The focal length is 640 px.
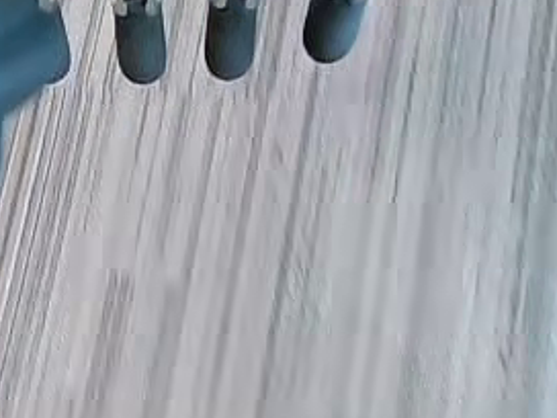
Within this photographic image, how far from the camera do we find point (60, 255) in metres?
0.64

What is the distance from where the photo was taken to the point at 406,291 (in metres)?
0.58

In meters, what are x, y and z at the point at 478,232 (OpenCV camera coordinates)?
(0.154, 0.019, 0.584)

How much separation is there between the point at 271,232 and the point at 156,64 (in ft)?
1.39

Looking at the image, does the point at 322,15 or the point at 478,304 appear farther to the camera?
the point at 478,304

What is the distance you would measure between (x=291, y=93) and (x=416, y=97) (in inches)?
4.11

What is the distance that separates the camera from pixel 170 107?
64.5cm

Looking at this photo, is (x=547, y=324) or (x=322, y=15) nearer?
(x=322, y=15)

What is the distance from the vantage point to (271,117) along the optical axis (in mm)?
626

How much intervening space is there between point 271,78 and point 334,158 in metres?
0.10

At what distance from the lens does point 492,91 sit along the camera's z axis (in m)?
0.60

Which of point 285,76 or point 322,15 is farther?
point 285,76

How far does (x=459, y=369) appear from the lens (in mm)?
570

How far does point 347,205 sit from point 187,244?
0.15 metres

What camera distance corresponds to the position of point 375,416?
22.58 inches

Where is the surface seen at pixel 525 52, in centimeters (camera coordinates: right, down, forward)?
(19.2, -12.7, 59.8)

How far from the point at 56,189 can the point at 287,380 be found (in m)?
0.30

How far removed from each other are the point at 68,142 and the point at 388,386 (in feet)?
1.26

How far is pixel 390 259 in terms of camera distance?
591 mm

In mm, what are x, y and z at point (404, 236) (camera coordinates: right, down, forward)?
(101, 24, 592)

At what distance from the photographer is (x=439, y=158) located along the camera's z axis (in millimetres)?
597
